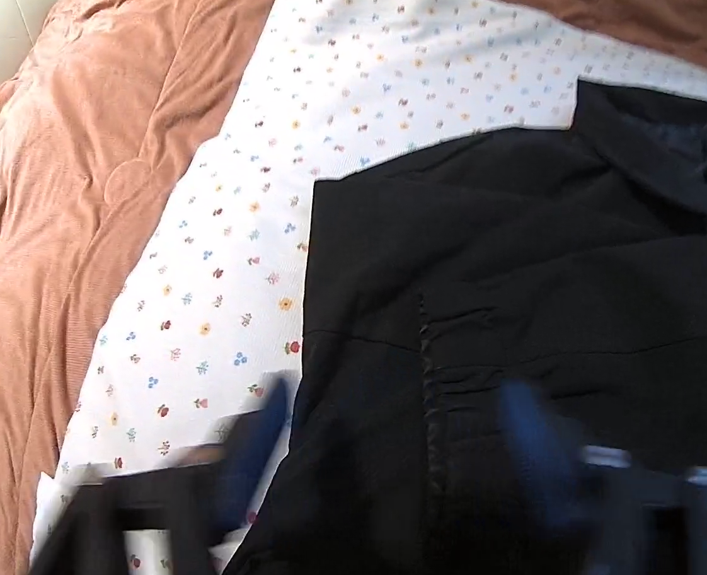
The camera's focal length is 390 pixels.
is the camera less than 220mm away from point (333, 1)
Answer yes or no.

no

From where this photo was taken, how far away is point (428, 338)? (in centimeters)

~15.8cm

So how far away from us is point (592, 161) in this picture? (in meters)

~0.198m

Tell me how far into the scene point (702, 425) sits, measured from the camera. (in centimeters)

~10.2cm

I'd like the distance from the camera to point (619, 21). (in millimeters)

~284mm

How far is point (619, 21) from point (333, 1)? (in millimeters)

~323mm

